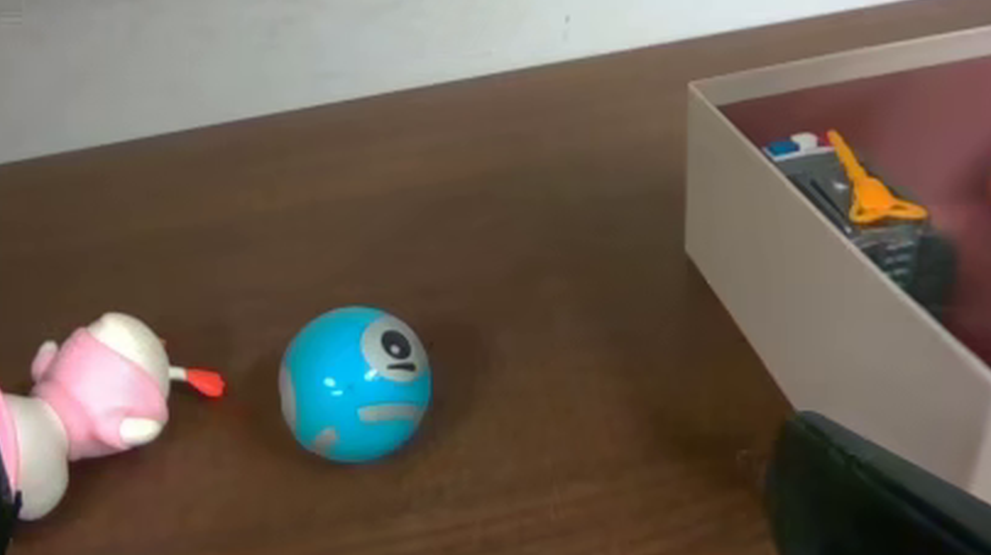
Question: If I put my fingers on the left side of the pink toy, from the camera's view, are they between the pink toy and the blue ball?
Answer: No

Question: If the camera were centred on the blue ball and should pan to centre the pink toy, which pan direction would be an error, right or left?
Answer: Right

